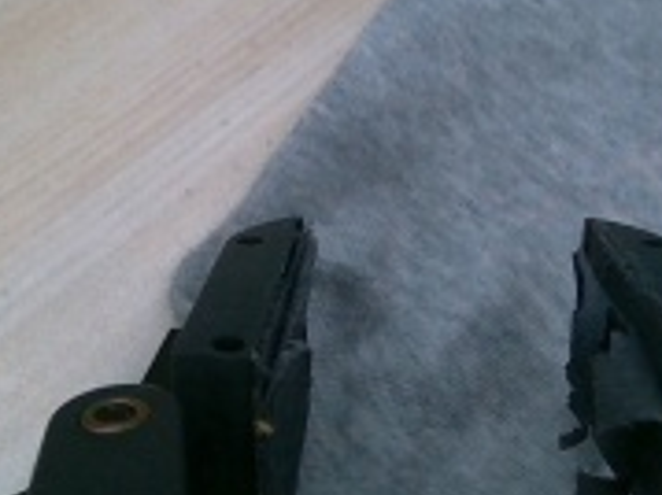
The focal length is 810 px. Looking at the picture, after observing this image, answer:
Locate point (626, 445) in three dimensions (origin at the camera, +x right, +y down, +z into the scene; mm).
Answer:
(29, 20, 77)

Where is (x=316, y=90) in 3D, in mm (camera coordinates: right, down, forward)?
(-3, -30, 155)

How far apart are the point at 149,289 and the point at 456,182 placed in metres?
0.054

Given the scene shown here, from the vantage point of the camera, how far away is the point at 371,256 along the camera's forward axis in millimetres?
122

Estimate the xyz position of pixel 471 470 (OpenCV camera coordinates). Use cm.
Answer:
(1.8, 2.9, 10.3)

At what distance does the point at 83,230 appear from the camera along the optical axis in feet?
0.459

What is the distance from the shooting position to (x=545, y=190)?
0.434 ft

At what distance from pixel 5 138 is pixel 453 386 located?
0.093 meters

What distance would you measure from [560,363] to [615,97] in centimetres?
6.1

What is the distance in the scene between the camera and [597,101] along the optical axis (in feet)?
0.483

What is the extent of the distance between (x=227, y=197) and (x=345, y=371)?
0.151ft

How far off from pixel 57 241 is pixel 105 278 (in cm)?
1.1

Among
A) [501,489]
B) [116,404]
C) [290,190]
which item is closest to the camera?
[116,404]

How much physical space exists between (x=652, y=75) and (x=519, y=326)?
0.067 metres

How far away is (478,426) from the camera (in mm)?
107

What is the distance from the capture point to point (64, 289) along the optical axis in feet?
0.442

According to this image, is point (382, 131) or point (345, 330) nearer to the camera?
point (345, 330)

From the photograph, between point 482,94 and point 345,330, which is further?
point 482,94

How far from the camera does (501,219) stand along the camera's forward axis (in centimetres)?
12.8

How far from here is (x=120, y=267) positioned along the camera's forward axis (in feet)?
0.449

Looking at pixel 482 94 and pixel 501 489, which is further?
pixel 482 94

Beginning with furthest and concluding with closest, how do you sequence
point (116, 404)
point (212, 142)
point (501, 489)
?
point (212, 142) > point (501, 489) > point (116, 404)

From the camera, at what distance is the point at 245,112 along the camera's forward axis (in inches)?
6.00
